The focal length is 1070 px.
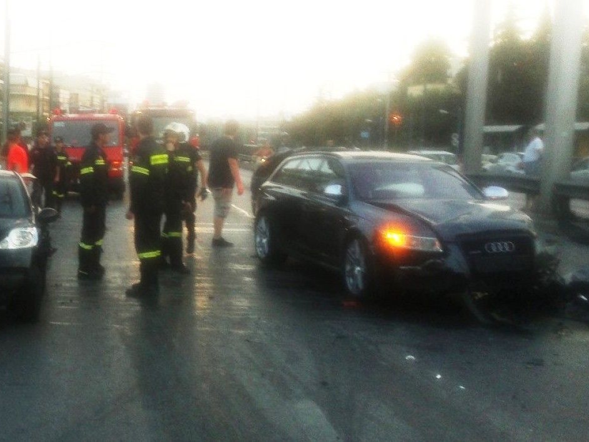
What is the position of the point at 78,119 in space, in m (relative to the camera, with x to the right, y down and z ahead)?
(-6.21, -2.91, 30.61)

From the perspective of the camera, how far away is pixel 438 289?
381 inches

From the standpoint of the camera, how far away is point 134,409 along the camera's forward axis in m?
6.21

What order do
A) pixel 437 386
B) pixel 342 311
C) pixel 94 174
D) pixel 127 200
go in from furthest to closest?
pixel 127 200 → pixel 94 174 → pixel 342 311 → pixel 437 386

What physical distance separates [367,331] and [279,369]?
169 cm

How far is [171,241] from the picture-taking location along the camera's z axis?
12.6 meters

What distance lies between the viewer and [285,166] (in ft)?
44.2

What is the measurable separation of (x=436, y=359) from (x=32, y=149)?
1591 centimetres

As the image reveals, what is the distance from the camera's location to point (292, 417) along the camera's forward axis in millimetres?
6078

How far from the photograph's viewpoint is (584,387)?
704cm

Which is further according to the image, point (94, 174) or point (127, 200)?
point (127, 200)

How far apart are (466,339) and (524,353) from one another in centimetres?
66

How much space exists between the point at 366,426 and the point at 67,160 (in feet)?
55.6

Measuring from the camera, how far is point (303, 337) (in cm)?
857

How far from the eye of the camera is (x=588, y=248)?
15346 mm

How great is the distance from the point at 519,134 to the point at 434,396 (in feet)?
223

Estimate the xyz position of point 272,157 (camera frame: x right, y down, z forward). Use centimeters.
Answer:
(-44, -124, 2086)

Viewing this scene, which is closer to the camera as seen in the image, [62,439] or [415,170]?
[62,439]

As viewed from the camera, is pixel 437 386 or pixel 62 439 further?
pixel 437 386

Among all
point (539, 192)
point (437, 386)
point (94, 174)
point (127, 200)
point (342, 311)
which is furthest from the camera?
point (127, 200)

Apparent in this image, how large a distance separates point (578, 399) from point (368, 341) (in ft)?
7.03

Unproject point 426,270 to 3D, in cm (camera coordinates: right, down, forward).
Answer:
(120, 45, 963)

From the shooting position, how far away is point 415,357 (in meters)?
7.88
